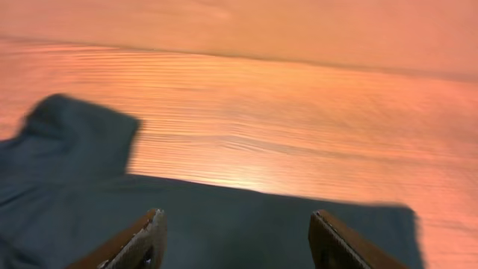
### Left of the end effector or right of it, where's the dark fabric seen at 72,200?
Looks like left.

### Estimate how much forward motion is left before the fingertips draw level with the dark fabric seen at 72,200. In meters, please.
0.164 meters from the fingertips.

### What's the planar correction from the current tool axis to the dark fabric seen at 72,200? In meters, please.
You'd move 0.206 meters to the left and 0.129 meters down.

